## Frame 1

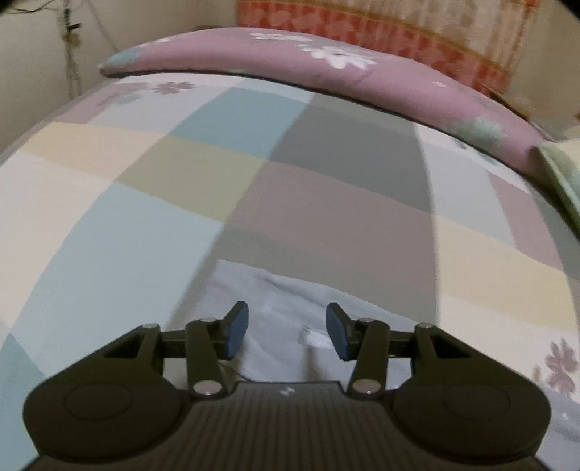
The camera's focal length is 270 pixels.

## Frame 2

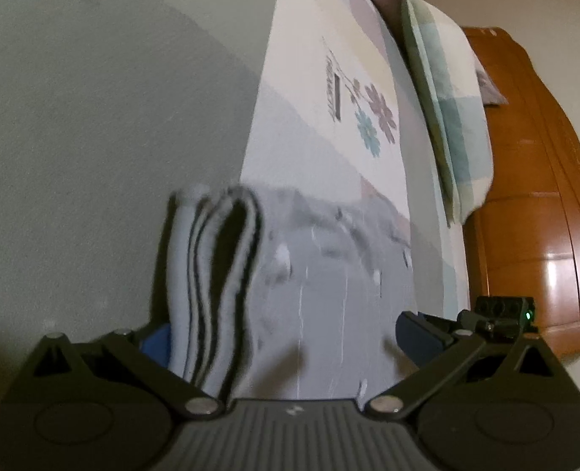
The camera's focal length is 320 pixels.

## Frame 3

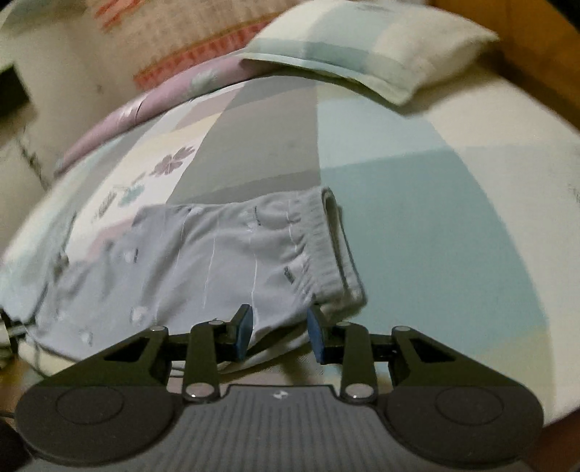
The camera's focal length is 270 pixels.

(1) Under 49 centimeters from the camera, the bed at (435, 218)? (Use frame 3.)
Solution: yes
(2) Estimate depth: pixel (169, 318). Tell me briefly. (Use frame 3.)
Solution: It's 23.4 centimeters away.
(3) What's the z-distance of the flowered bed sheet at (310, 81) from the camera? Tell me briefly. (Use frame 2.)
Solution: 27.2 centimeters.
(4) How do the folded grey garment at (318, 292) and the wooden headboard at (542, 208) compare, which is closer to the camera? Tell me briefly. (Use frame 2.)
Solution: The folded grey garment is in front.
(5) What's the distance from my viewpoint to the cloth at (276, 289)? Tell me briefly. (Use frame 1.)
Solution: Maybe 23.5 centimeters.
